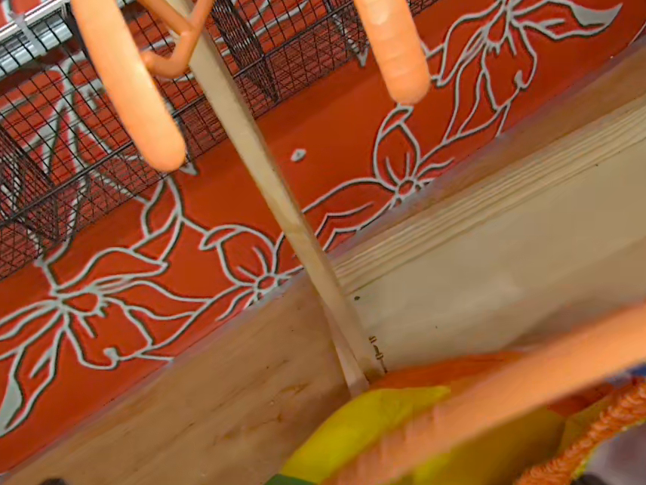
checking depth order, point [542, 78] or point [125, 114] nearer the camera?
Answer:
Point [125, 114].
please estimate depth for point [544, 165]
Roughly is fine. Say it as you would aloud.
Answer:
Five hundred eighty-one millimetres.
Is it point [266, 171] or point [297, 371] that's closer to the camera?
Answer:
Point [266, 171].
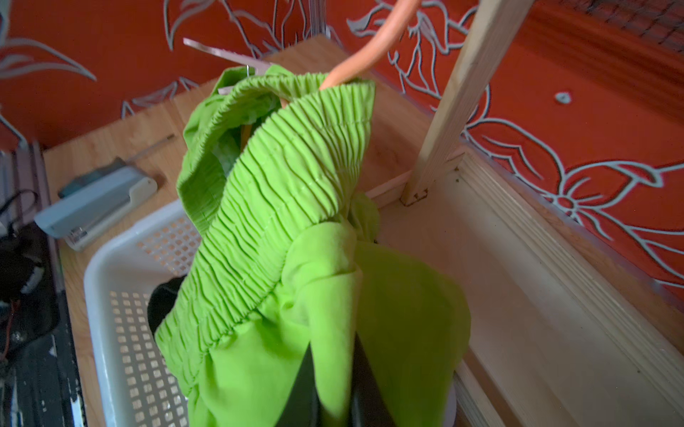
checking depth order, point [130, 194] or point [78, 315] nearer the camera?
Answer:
Point [78, 315].
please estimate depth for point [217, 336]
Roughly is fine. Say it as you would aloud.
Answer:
One hundred twenty-four millimetres.
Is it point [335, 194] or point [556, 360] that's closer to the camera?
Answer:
Point [335, 194].
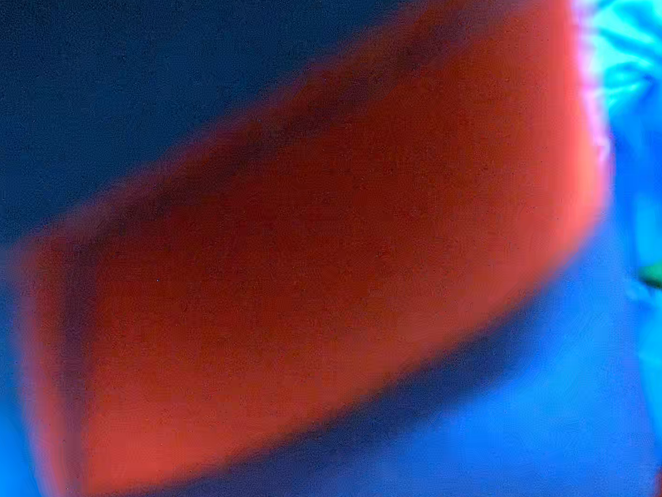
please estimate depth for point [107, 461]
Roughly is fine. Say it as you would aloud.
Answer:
Sixty-three millimetres.
